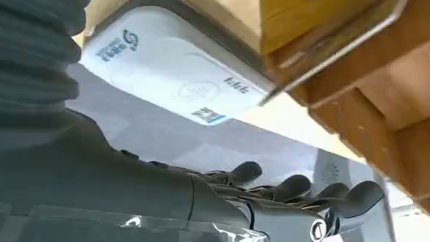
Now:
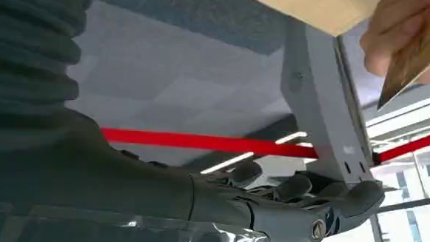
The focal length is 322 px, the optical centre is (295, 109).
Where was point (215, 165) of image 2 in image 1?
hidden
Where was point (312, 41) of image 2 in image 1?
hidden
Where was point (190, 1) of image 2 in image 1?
hidden
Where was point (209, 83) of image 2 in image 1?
[231, 151]
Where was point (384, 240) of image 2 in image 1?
out of view
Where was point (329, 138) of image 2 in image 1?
out of view
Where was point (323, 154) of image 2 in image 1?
out of view
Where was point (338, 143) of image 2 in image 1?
out of view
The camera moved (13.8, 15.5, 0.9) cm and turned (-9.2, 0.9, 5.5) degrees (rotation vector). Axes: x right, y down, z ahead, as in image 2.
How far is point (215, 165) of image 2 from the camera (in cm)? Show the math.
In image 1: hidden, so can't triangulate
Depth by eye ≈ 372.5 cm
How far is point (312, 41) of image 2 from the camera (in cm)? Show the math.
In image 1: hidden, so can't triangulate
Depth by eye ≈ 138.1 cm
